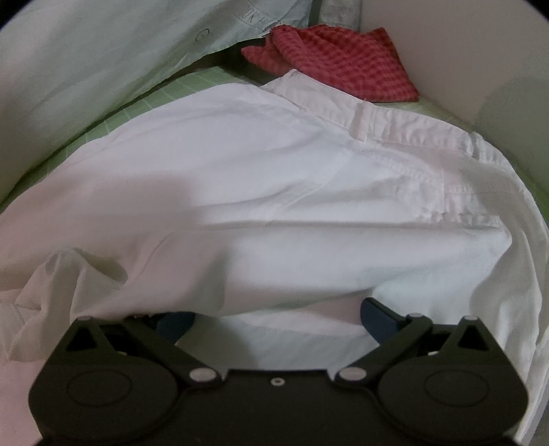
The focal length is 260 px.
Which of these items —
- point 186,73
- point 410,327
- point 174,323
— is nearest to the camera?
point 410,327

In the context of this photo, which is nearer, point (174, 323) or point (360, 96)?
point (174, 323)

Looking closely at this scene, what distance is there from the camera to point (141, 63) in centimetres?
26.0

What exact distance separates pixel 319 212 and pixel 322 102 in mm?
153

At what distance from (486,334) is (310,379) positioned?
0.207 feet

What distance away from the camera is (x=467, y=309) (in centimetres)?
13.2

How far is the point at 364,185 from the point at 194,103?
20.8 centimetres

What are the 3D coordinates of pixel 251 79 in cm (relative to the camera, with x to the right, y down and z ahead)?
(-4.8, -25.6, 35.7)

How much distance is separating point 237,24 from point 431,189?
15.45 inches

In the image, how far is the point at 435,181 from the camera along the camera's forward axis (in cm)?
20.0

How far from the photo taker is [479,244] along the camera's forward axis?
0.473ft

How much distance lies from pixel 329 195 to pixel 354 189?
0.023 m

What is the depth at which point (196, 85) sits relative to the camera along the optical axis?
1.146 ft

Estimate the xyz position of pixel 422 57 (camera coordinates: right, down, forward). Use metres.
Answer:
(0.249, -0.319, 0.319)

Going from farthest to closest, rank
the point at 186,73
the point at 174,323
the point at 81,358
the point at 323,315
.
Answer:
the point at 186,73 > the point at 323,315 > the point at 174,323 > the point at 81,358

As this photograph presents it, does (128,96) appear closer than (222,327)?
No

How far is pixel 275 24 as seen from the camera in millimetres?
346

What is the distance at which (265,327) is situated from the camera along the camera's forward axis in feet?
0.393

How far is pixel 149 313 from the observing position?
0.284ft

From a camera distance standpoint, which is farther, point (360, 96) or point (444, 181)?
point (360, 96)

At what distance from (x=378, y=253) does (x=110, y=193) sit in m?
0.184

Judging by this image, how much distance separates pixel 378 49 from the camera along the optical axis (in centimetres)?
32.5

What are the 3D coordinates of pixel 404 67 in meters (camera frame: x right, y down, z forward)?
(0.228, -0.316, 0.358)
